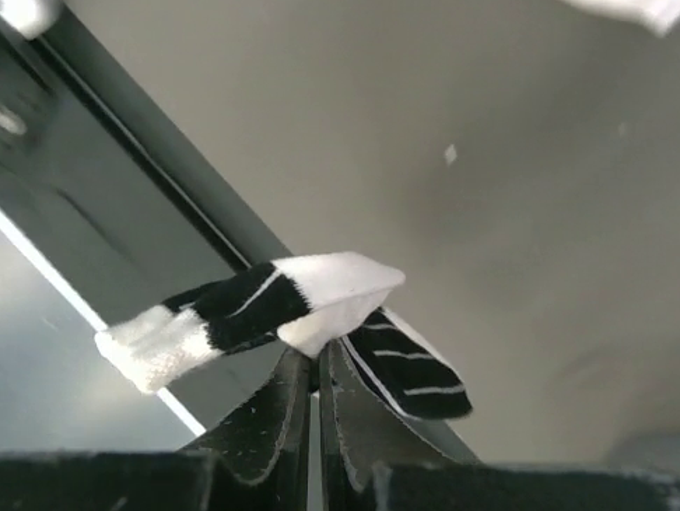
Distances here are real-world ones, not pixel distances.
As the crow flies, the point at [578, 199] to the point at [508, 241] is 44 millimetres.
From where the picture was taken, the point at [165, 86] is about 343 millimetres away.
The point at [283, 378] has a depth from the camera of 106 millimetres.
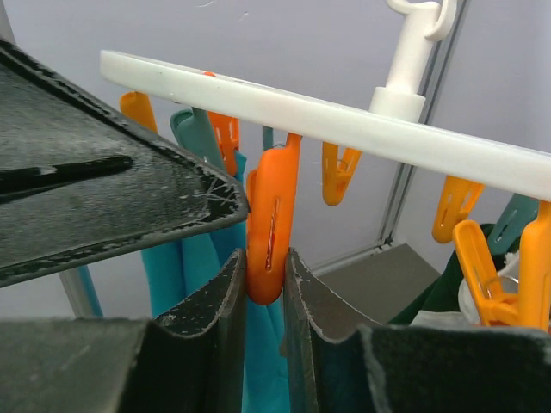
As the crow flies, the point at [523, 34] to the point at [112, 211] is 657 millimetres.
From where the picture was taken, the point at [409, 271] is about 772 millimetres away.
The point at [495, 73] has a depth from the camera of 559 millimetres.
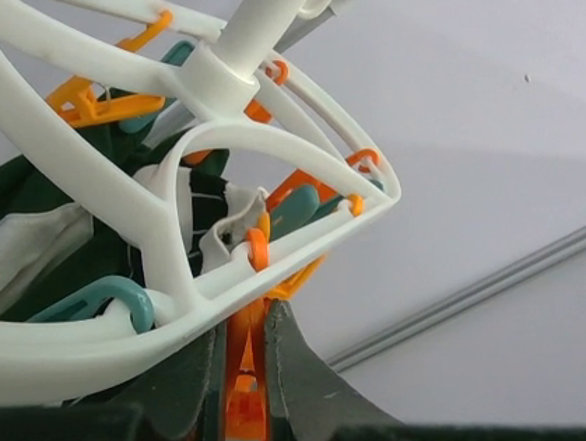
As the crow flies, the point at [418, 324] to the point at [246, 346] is 999 millimetres.
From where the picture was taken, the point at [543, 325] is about 970 millimetres away.
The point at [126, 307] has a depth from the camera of 109 millimetres.
